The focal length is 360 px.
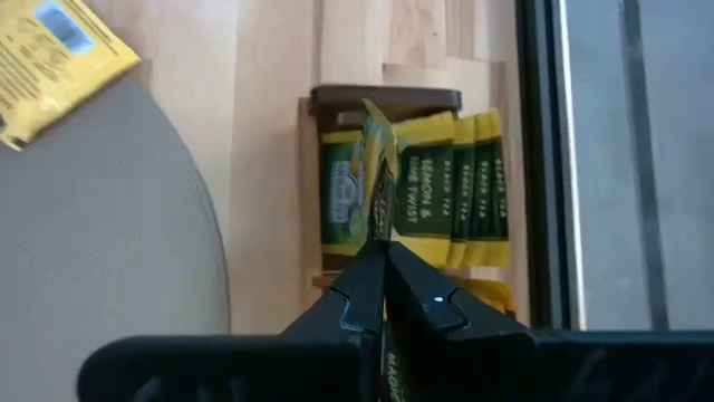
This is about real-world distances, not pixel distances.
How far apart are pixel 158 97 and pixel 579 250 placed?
26.5 centimetres

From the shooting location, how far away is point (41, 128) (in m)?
0.181

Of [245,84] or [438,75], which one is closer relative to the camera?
[245,84]

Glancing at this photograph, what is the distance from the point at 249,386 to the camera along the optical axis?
0.114ft

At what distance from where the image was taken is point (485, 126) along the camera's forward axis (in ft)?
0.457

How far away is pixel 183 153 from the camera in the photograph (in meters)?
0.198

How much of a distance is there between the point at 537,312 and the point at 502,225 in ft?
0.414

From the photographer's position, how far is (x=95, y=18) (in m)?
0.191

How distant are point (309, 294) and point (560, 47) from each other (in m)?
0.225

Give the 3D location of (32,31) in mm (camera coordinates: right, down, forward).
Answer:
(-163, -85, 182)

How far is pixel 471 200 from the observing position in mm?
134

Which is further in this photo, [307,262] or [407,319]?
[307,262]

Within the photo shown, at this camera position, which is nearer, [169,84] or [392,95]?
[392,95]

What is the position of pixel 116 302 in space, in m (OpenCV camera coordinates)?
(-0.121, 0.052, 0.184)

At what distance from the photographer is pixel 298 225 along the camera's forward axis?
207mm

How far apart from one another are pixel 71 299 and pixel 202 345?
19.6 cm

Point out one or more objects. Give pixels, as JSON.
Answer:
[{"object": "wooden tray", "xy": [384, 101]}]

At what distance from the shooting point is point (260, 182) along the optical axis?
0.205m
